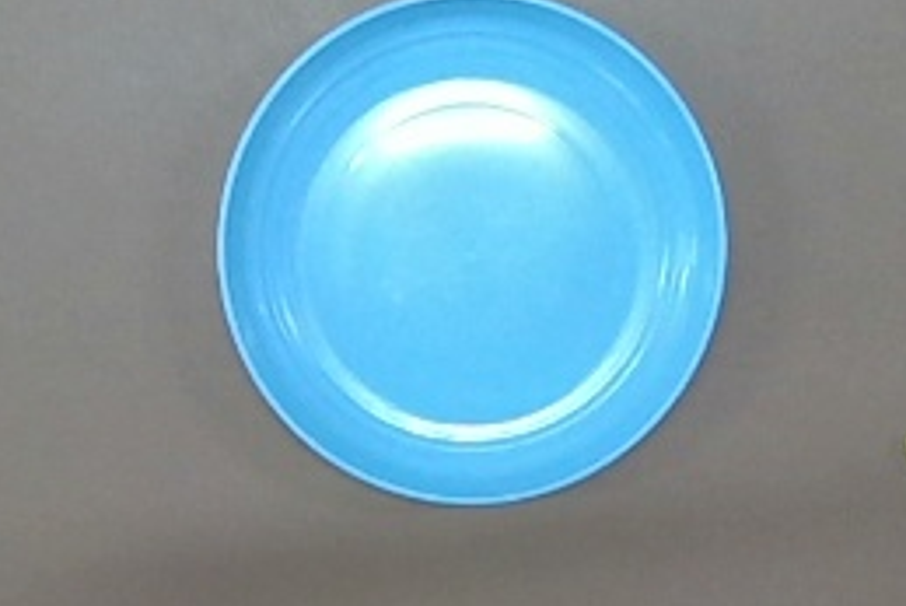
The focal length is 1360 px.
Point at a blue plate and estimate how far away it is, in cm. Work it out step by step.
Pixel: (470, 232)
Endpoints: (222, 246), (725, 246)
Apparent span = 725 - 222 = 503 px
Physical span ≈ 19.6 cm
Distance = focal length · physical span / apparent span = 1360 · 19.6 / 503 = 53.0 cm
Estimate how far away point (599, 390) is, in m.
0.55
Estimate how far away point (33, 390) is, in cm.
56.1
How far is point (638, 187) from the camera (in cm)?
53.5
